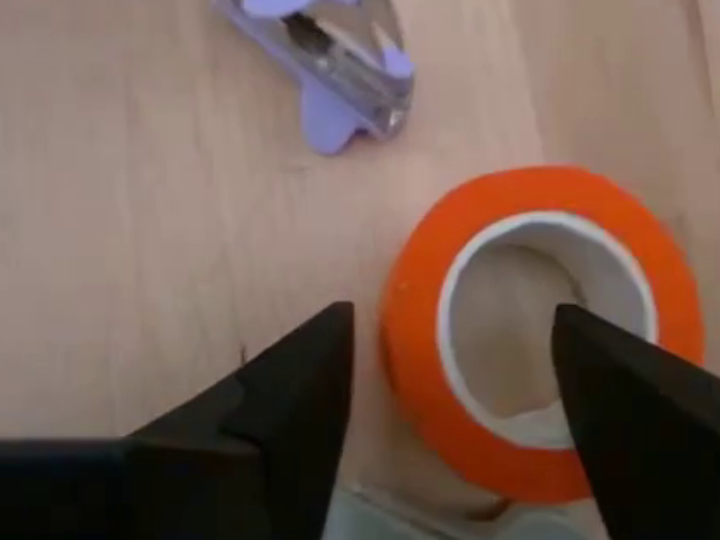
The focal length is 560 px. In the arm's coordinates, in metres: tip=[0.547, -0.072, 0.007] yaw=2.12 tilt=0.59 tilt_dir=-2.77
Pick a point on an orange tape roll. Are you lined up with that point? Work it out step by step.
Orange tape roll: pixel (554, 210)
Going straight down, the gripper lands at: (447, 333)
Offset right in the image ≈ 0.017 m
Offset up in the image ≈ 0.022 m
Image right, in the arm's axes = (cos(yaw), sin(yaw)) = (cos(2.12), sin(2.12)) = (-0.522, 0.853)
Image up, in the arm's axes = (-sin(yaw), cos(yaw)) = (-0.853, -0.522)
Move = offset right × image right + offset up × image up = 0.017 × (-0.522, 0.853) + 0.022 × (-0.853, -0.522) = (-0.028, 0.003) m
Target = tip + move = (0.547, -0.072) + (-0.028, 0.003) = (0.519, -0.069) m
Distance to move = √((-0.028)² + 0.003²) = 0.028 m
Lined up (within 0.02 m)? 0.028 ≥ 0.02, so no
